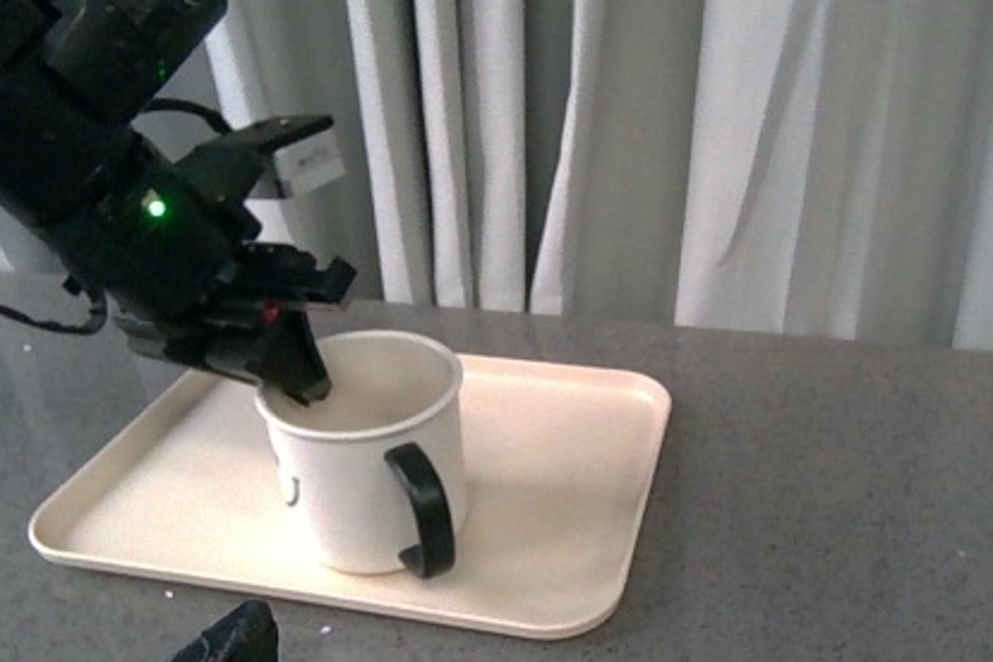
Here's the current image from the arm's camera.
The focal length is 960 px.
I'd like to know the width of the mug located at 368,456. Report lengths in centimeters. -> It measures about 8.2 centimeters.
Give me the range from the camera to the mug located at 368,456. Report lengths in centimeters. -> 40.4 centimeters.
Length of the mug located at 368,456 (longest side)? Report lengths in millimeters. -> Best guess, 118 millimeters.
